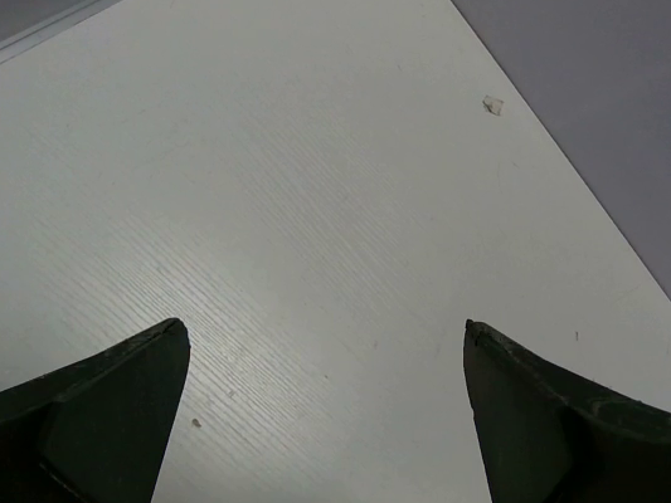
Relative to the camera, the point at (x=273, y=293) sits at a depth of 369 mm.
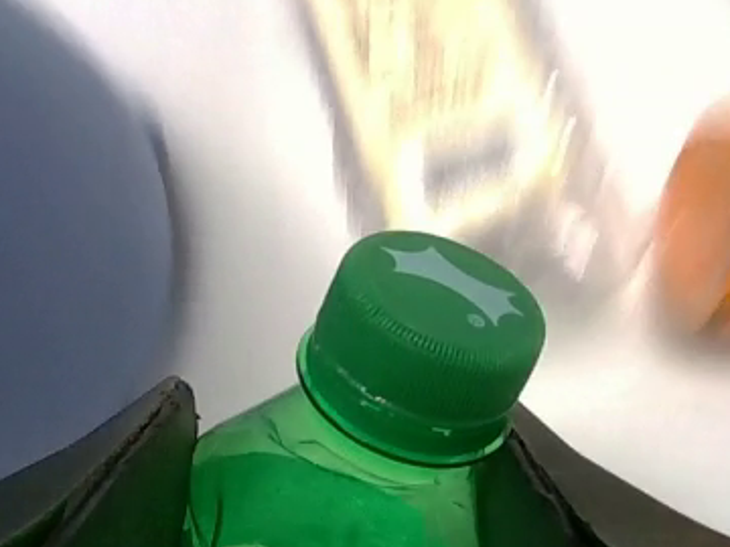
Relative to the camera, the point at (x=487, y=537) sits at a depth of 126 mm.
